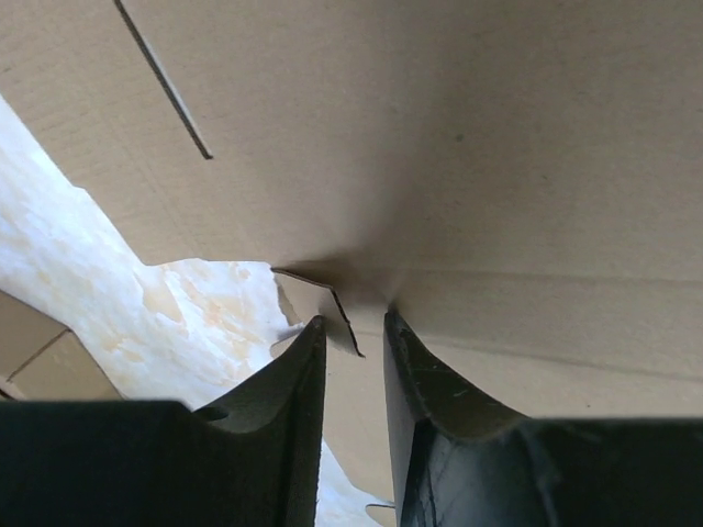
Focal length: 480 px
closest to lens, pixel (296, 366) or pixel (129, 40): pixel (296, 366)
farther target (pixel (693, 329), pixel (324, 208)): pixel (324, 208)
pixel (353, 42) distance from lens (cm): 9.7
depth of pixel (405, 132) (cm): 10.5
depth to pixel (442, 26) (cm): 8.6
spatial distance pixel (296, 366) to pixel (324, 208) (cm): 5.0
